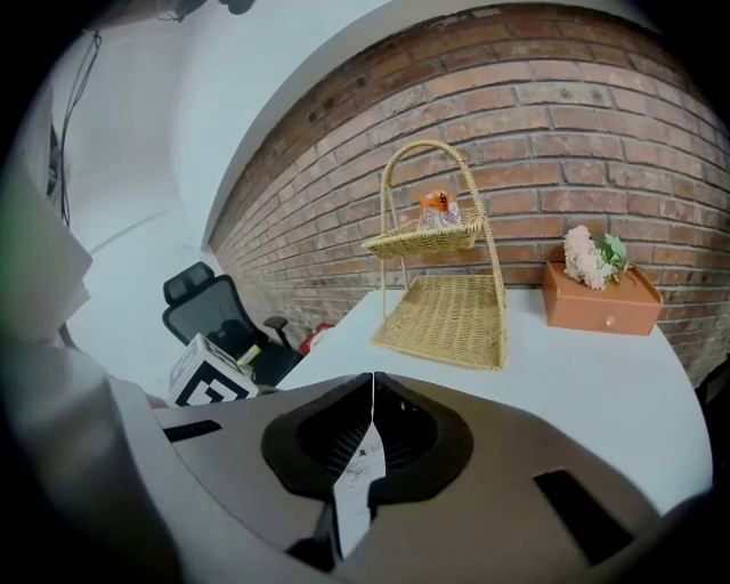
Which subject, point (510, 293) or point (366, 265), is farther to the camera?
point (366, 265)

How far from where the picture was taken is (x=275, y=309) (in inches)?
51.23

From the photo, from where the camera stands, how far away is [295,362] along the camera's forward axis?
0.875m

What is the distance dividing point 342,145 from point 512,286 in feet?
2.003

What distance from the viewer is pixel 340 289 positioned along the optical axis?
728 mm

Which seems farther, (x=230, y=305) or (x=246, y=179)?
(x=230, y=305)

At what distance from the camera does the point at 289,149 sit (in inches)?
19.39

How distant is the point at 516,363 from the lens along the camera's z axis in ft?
0.720

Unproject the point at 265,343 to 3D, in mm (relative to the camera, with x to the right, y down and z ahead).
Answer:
(-762, 379, 1067)

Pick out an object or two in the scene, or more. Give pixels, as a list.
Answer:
- thin white wrapper (356, 485)

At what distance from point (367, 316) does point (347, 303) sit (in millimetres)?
291

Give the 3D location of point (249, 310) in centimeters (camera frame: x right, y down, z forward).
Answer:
(-157.9, 26.3, 190.4)

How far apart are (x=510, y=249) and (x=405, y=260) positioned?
0.283 meters

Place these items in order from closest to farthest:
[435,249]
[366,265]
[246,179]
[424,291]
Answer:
[435,249]
[424,291]
[366,265]
[246,179]

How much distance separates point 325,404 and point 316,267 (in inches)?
28.53

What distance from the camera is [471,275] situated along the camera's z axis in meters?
0.390

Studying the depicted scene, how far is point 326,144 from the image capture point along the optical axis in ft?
1.395

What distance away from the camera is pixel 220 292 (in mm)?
922
